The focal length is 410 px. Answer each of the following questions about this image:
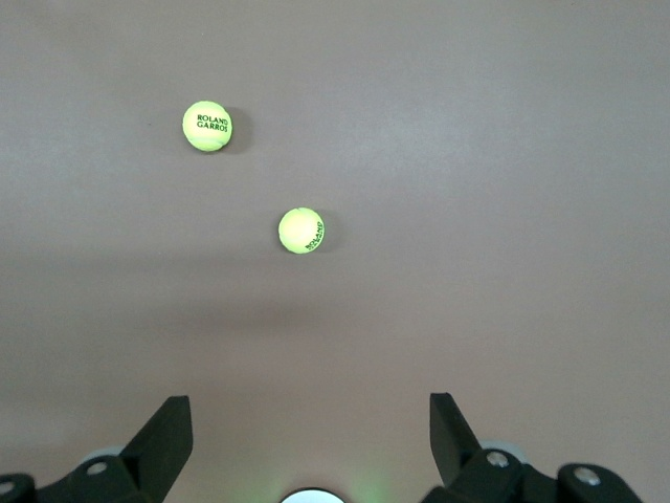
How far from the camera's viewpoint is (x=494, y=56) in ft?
1.947

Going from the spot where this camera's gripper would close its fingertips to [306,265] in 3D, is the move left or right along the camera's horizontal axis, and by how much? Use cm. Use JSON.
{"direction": "left", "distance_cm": 3.9}

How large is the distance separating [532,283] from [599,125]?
25.9cm

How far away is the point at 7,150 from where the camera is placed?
62.3 centimetres

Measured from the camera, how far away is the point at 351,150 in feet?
2.030

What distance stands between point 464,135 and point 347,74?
0.652ft

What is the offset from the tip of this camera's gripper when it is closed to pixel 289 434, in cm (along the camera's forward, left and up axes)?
(53.4, 7.2, -25.3)

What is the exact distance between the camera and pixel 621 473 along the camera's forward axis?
0.702 meters

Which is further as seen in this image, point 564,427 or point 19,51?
point 564,427

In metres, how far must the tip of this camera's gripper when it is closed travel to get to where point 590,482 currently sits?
0.100

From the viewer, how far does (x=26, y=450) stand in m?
0.708

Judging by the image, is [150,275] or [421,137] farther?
[150,275]

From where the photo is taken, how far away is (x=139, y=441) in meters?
0.117

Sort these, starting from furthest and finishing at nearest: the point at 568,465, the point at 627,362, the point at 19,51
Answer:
the point at 627,362, the point at 19,51, the point at 568,465

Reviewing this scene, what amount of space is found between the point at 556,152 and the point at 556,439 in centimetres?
48.4

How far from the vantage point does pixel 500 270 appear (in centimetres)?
64.6

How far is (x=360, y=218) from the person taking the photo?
636 millimetres

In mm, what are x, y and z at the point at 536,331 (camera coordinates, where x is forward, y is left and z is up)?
(662, -327, -129)

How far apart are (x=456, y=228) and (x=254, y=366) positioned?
399mm

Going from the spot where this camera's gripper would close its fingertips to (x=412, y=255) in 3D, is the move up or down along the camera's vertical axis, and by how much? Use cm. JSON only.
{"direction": "up", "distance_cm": 5.7}

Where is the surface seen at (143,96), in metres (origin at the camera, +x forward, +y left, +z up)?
(0.609, 0.293, 0.237)

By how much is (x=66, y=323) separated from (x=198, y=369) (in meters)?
0.232

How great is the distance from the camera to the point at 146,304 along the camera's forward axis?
0.662m

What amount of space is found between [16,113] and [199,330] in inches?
17.10

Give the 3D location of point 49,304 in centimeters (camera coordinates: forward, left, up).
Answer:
(66.3, 47.6, -8.5)

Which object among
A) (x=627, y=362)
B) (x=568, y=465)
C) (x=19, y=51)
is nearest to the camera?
(x=568, y=465)
